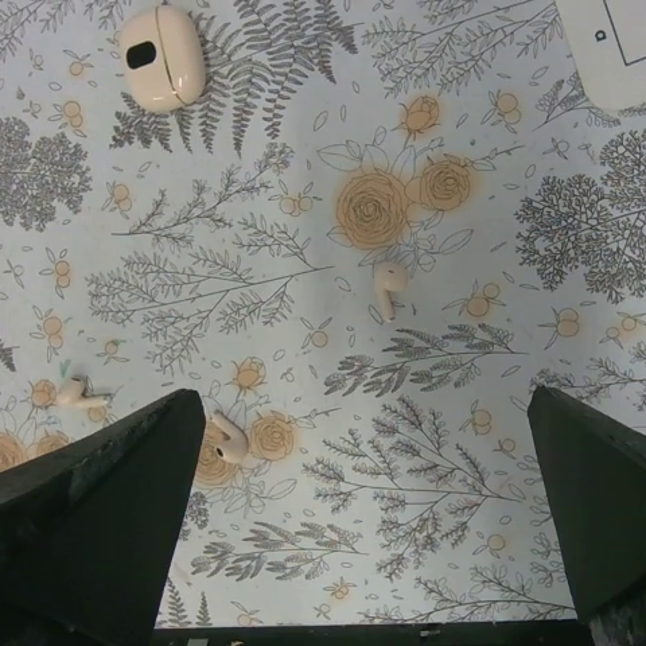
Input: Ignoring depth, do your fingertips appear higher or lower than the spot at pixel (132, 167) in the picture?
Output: lower
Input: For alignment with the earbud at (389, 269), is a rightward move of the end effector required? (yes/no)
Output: yes
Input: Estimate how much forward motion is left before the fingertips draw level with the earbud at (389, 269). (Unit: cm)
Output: ~14.4 centimeters
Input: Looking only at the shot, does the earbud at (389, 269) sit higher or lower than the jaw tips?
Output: higher
